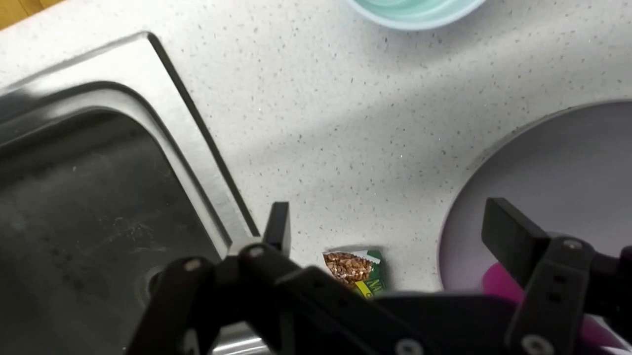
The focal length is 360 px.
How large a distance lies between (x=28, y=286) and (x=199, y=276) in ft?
1.605

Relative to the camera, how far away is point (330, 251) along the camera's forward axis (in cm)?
35.5

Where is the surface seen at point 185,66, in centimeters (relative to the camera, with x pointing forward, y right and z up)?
(29.9, -11.0, 9.2)

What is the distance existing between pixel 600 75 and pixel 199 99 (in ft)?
1.055

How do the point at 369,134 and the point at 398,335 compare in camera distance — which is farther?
the point at 369,134

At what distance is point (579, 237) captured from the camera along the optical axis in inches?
12.93

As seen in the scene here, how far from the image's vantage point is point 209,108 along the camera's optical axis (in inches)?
12.20

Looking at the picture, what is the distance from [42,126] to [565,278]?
393mm

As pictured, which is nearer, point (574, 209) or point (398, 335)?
point (398, 335)

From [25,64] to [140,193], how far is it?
0.145m

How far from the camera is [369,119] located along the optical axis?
30.5 centimetres

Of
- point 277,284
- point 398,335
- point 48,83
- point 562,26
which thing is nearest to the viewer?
point 398,335

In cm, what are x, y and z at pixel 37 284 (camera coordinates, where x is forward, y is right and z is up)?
(45.0, -34.9, -13.3)

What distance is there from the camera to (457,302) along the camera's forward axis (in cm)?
9.5

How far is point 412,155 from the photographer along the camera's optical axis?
31.4 centimetres

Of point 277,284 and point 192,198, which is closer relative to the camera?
point 277,284

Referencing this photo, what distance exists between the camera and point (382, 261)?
0.355 m

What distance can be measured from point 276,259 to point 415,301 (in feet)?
0.140

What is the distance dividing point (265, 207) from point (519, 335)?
0.284 meters

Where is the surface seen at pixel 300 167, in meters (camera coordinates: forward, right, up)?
(0.324, -0.016, 0.009)

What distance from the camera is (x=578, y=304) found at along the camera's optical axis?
0.278 feet

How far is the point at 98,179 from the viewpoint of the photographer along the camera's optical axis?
35.7cm

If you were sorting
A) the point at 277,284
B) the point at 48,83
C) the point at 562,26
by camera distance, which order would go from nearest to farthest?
the point at 277,284 → the point at 562,26 → the point at 48,83
